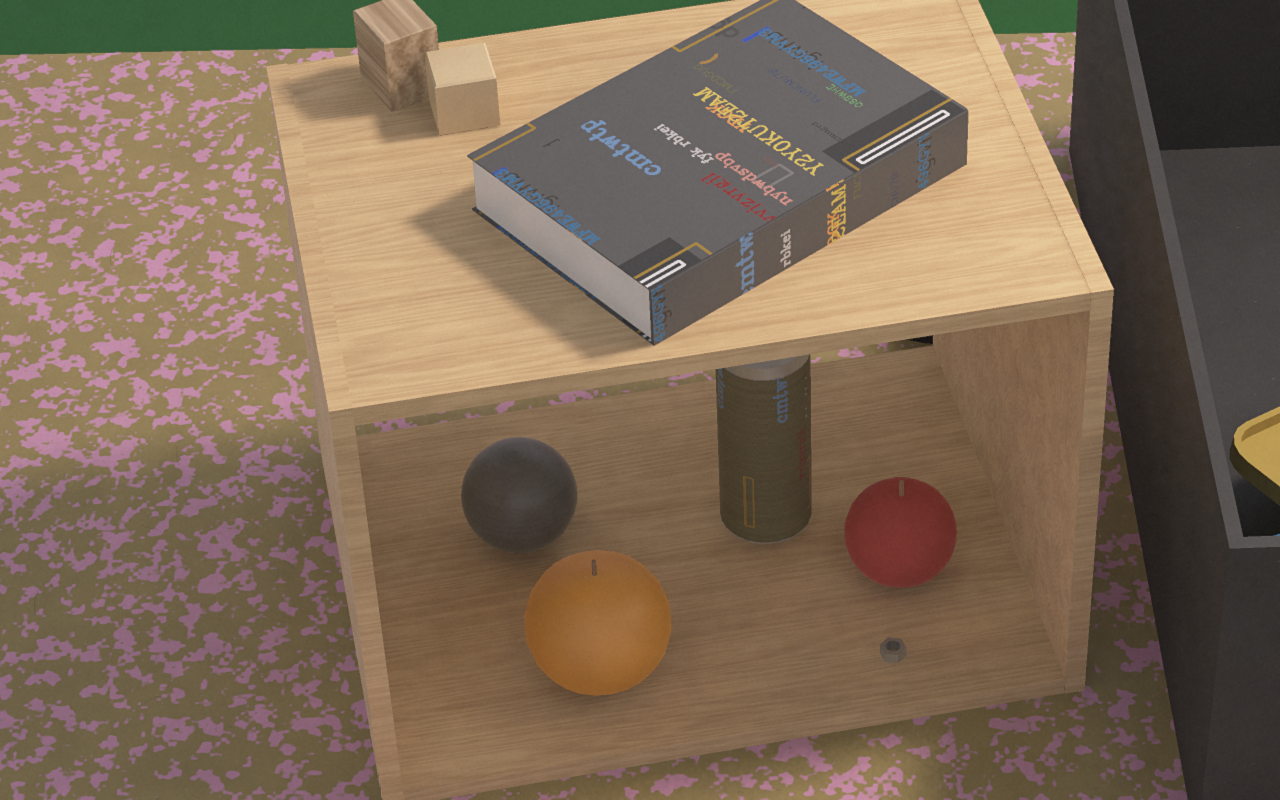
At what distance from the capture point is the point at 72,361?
6.775ft

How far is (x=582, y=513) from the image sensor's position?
192.8 centimetres

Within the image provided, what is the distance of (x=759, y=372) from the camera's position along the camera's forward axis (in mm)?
1814

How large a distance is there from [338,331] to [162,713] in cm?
31.6

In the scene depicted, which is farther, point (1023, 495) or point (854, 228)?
point (1023, 495)

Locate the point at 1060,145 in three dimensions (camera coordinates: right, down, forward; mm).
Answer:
(278, -169, 2189)

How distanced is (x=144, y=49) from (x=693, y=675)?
1850 mm

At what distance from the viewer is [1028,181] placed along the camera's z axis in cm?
169.8

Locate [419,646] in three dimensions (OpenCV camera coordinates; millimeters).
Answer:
(-124, 138, 1853)

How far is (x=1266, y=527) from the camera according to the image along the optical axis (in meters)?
1.909

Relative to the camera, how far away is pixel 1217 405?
1988mm

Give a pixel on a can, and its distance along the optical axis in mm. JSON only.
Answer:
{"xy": [765, 448], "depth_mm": 1848}

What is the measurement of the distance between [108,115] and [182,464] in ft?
1.193

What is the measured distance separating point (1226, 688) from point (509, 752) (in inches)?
15.41

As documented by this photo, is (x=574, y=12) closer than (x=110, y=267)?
No

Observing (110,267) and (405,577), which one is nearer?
(405,577)

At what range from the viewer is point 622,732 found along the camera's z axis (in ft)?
5.900

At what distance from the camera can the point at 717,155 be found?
166.7 centimetres
